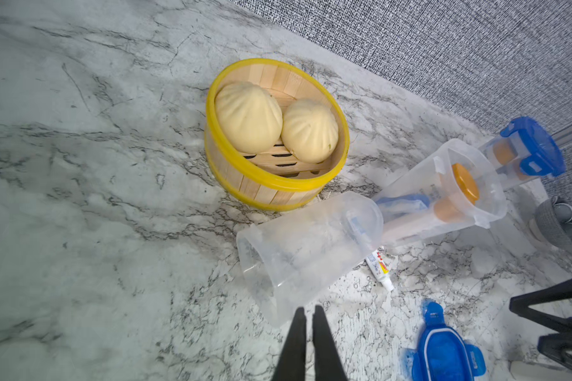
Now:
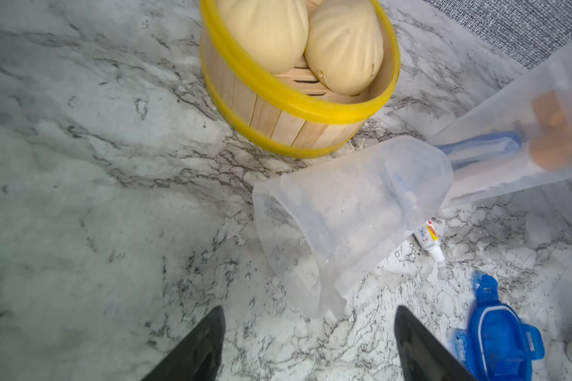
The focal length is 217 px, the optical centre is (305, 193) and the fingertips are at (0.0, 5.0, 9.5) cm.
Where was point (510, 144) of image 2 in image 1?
[421, 205]
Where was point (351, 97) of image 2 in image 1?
[316, 165]
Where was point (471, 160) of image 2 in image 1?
[403, 212]
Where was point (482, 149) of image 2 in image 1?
[407, 205]
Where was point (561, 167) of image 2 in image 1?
[453, 221]
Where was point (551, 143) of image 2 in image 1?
[443, 205]
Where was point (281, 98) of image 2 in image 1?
[260, 178]
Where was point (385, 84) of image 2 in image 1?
[338, 158]
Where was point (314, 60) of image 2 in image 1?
[287, 141]
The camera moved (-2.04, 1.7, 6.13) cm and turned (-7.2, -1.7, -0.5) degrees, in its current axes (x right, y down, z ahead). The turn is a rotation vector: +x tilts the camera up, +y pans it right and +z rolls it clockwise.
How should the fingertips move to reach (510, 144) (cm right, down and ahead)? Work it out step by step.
Match in image 1: (421, 205)
Lens distortion: small
Without the rotation = (421, 205) rotated by (7.2, 1.7, 0.5) degrees = (430, 179)
Disparity in x = 430 − 510 = -80 px
Pixels from centre = 430 − 305 = 125 px
Depth = (focal length × move right − pixels from centre × move ahead) / disparity = (217 × (-2.04) − 125 × 6.13) / (-80) = (-442.68 − 766.25) / (-80) = -1208.93 / (-80) = 15.1 cm
Right of the camera = (x − centre x) × depth / focal length = (510 − 305) × 15.1 / 217 = 14.3 cm
Down from the camera = (y − centre y) × depth / focal length = (144 − 193) × 15.1 / 217 = -3.4 cm
Offset = (right, down, depth) − fingertips = (14.3, -3.4, 15.1) − (0.0, 5.0, 9.5) = (14.3, -8.4, 5.6) cm
Is that point where the fingertips would close? no
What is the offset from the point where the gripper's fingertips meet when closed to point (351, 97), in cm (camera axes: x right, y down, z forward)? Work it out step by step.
Match in image 1: (316, 165)
Lens distortion: small, but non-square pixels can throw off triangulation
Estimated depth ≈ 19.5 cm
Right of the camera ≈ 4.1 cm
Down from the camera ≈ -8.1 cm
Offset = (right, down, depth) − fingertips = (4.1, -8.1, 19.5) − (0.0, 5.0, 9.5) = (4.1, -13.1, 10.0) cm
Is that point where the fingertips would close? no
